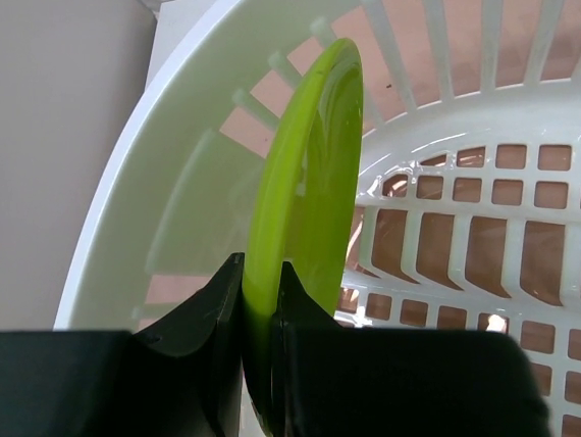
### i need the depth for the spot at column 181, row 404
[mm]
55

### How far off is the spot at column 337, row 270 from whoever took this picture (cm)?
21.3

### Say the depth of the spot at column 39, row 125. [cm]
32.6

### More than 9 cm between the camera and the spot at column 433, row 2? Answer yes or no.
yes

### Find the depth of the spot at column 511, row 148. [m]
0.242

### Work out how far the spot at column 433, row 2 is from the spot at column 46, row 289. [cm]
36.1

